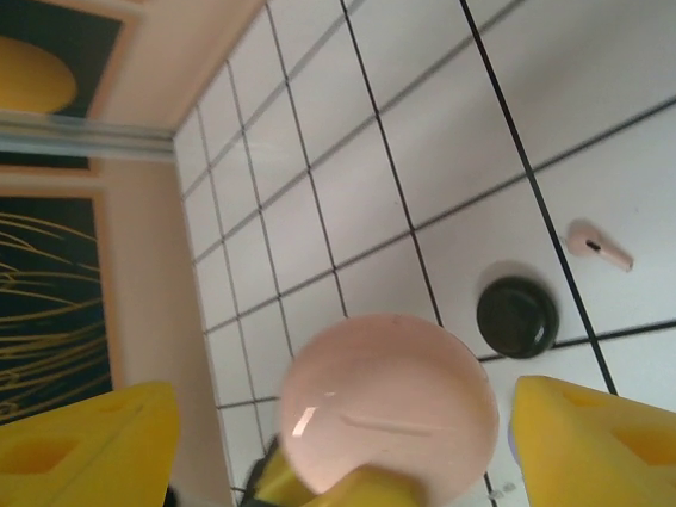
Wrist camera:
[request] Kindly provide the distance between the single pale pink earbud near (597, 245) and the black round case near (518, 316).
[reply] approx 6.0 cm
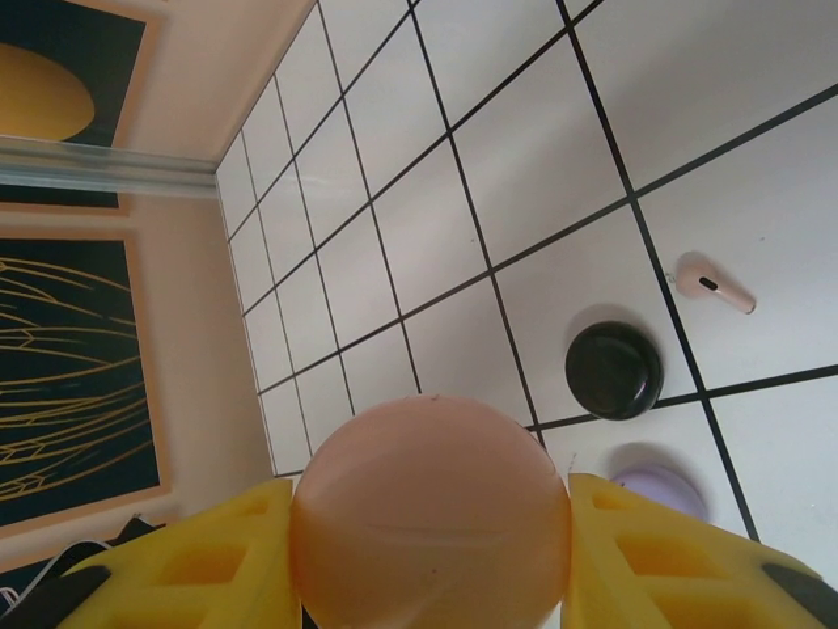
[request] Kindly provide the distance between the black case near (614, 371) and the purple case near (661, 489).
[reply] approx 5.7 cm
